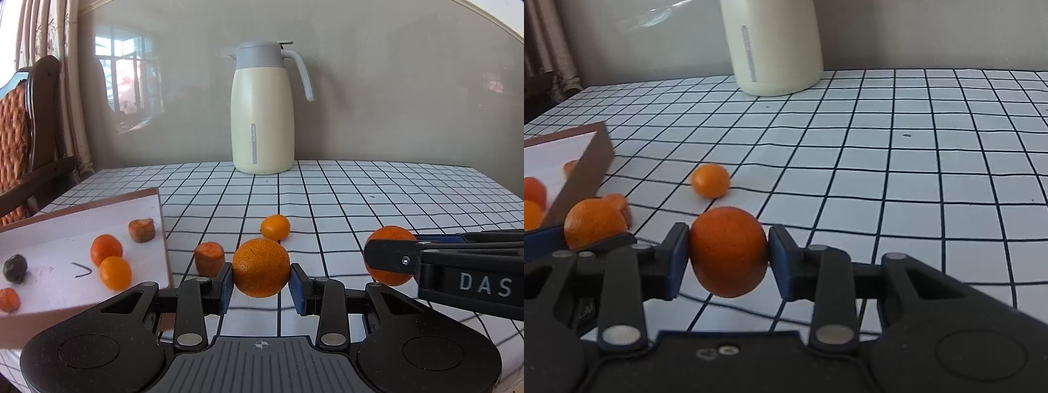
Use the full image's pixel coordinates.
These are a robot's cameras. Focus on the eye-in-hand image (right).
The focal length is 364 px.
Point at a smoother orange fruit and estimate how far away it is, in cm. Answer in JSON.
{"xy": [729, 251], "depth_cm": 12.1}
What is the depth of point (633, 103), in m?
0.61
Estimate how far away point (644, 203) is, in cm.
33.2
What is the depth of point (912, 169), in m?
0.29
